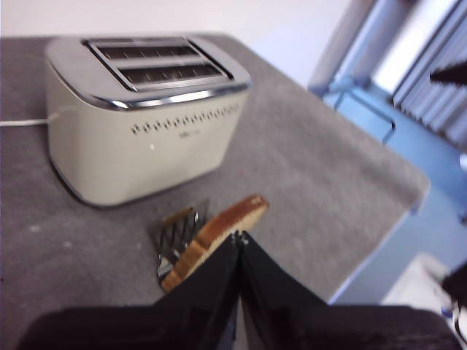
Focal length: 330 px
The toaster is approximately 10 inches in width.
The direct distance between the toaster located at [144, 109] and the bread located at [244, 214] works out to 6 inches.
